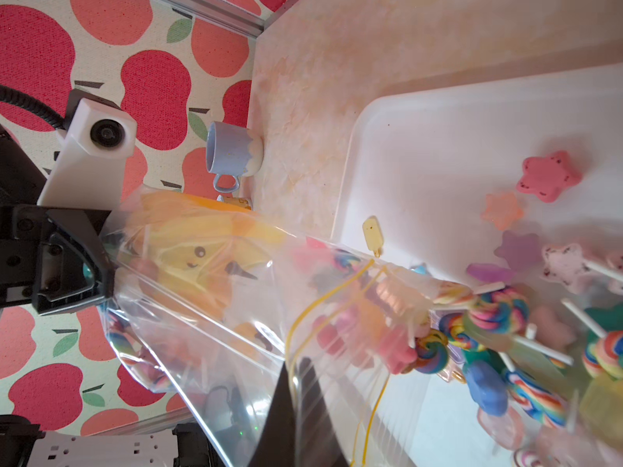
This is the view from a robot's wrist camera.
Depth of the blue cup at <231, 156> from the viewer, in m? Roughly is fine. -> 0.46 m
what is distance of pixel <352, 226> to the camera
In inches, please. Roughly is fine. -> 11 in
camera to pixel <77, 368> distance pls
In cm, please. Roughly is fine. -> 61 cm
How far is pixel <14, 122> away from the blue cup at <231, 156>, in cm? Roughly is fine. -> 39 cm
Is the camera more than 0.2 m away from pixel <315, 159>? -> yes
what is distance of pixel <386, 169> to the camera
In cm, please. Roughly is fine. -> 24 cm
